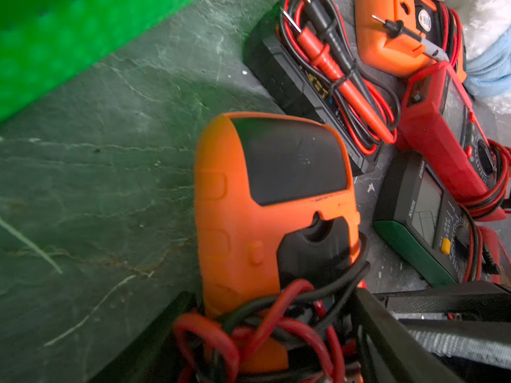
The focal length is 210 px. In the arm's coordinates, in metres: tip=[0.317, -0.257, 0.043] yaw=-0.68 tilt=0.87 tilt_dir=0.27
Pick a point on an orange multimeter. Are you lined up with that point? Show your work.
Orange multimeter: pixel (277, 214)
Where the gripper would land if it went straight down: (273, 304)
Gap right in the image ≈ -0.016 m
Gap up in the image ≈ 0.036 m
Image right, in the arm's axes = (cos(yaw), sin(yaw)) = (cos(-0.68), sin(-0.68)) = (0.778, -0.629)
Image up, in the arm's axes = (-sin(yaw), cos(yaw)) = (0.629, 0.778)
Move = gap right × image right + gap up × image up = -0.016 × (0.778, -0.629) + 0.036 × (0.629, 0.778) = (0.010, 0.038) m
New position = tip + move = (0.317, -0.257) + (0.010, 0.038) = (0.327, -0.219) m
Length of the move = √(0.010² + 0.038²) = 0.039 m
Lined up (within 0.02 m)? 0.039 ≥ 0.02, so no
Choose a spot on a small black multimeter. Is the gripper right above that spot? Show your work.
Small black multimeter: pixel (421, 222)
Where the gripper would land if it went straight down: (273, 304)
Gap right in the image ≈ 0.144 m
Gap up in the image ≈ 0.035 m
Image right, in the arm's axes = (cos(yaw), sin(yaw)) = (cos(-0.68), sin(-0.68)) = (0.778, -0.629)
Image up, in the arm's axes = (-sin(yaw), cos(yaw)) = (0.629, 0.778)
Move = gap right × image right + gap up × image up = 0.144 × (0.778, -0.629) + 0.035 × (0.629, 0.778) = (0.134, -0.063) m
New position = tip + move = (0.317, -0.257) + (0.134, -0.063) = (0.451, -0.320) m
Length of the move = √(0.134² + (-0.063)²) = 0.148 m
Lined up (within 0.02 m)? 0.148 ≥ 0.02, so no
